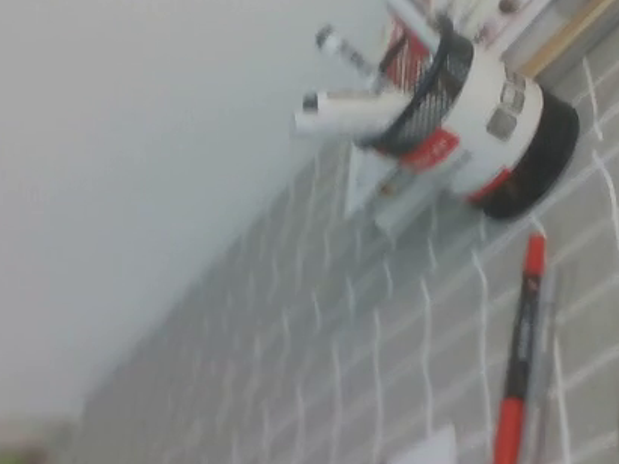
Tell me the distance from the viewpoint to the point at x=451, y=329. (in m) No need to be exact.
0.53 meters

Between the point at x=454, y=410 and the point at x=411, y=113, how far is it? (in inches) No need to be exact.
6 inches

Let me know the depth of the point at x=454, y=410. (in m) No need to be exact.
0.48 meters

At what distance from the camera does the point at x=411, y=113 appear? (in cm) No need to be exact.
49 centimeters

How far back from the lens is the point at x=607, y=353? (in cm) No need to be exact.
40 centimeters

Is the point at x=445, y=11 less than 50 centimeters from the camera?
No

